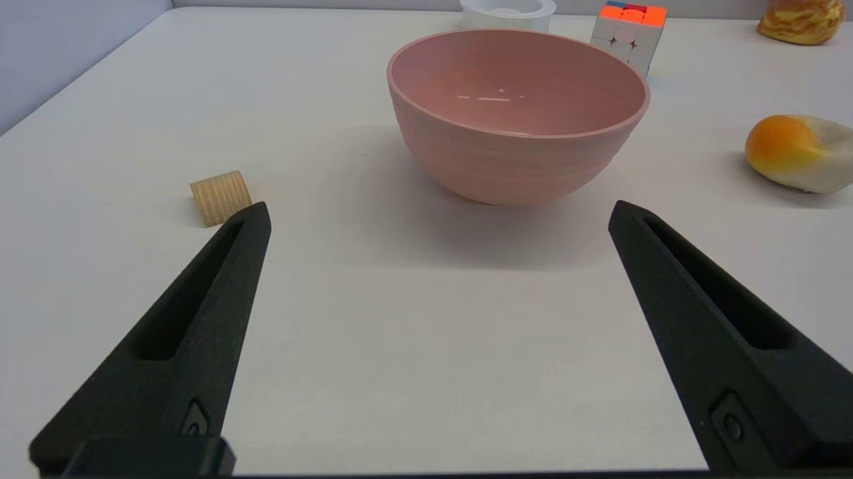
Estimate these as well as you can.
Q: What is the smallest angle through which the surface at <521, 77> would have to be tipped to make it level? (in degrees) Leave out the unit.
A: 69
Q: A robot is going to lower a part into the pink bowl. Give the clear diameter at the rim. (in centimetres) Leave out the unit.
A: 14.1
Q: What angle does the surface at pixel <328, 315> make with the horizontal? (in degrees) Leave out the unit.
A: 0
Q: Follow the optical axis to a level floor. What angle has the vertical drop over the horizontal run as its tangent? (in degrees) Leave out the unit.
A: 43
